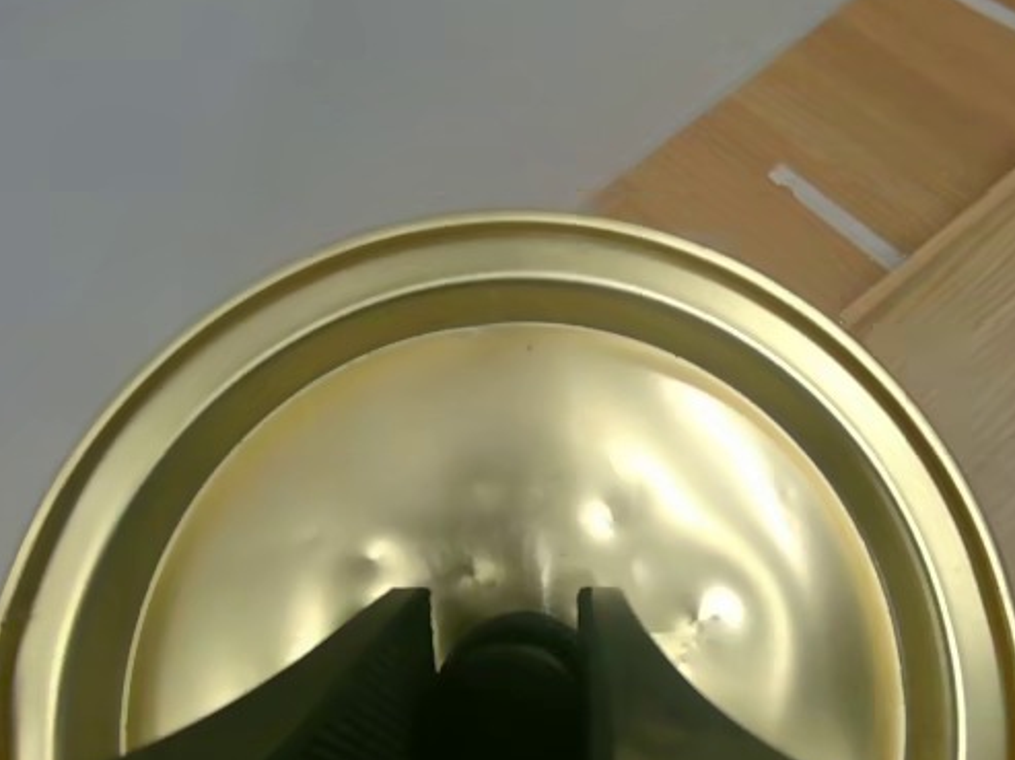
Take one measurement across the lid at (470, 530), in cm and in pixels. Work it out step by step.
Actual size ≈ 16.1 cm
Opposite edges: (57, 485), (1006, 589)
Size in pixels = √((1006 − 57)² + (589 − 485)²) = 955 px
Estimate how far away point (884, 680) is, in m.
0.142
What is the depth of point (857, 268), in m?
0.397
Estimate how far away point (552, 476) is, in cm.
14.8
